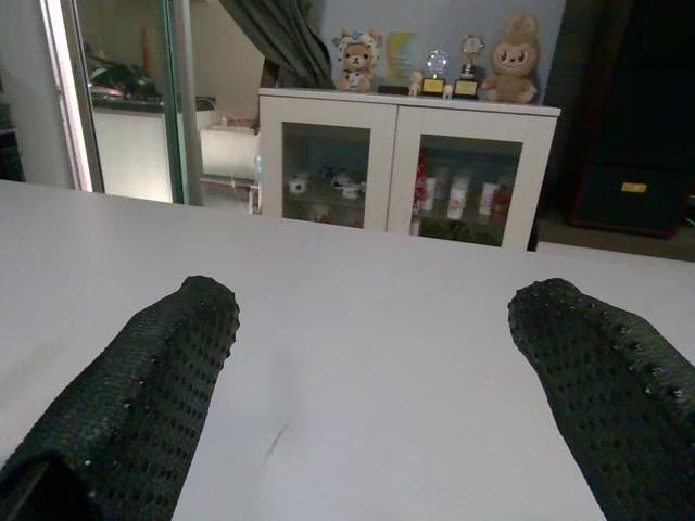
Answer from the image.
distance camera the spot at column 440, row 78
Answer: around 113.9 centimetres
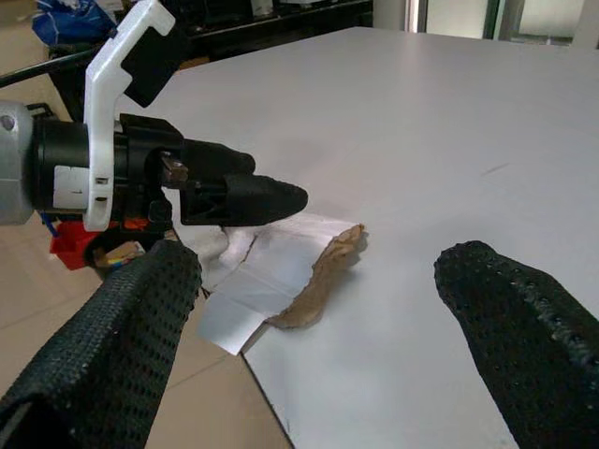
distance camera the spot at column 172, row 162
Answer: around 17.7 centimetres
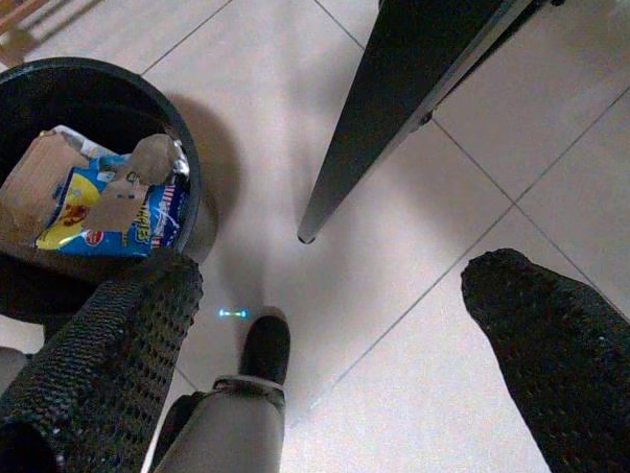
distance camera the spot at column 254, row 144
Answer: around 63.3 centimetres
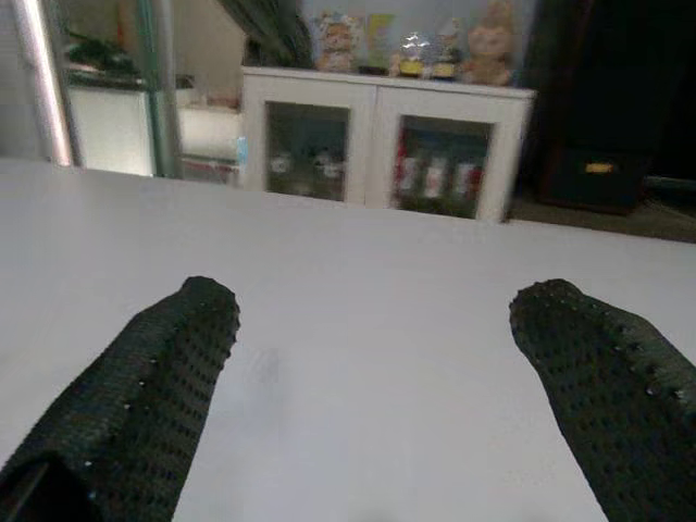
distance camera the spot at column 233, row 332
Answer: around 10.2 centimetres
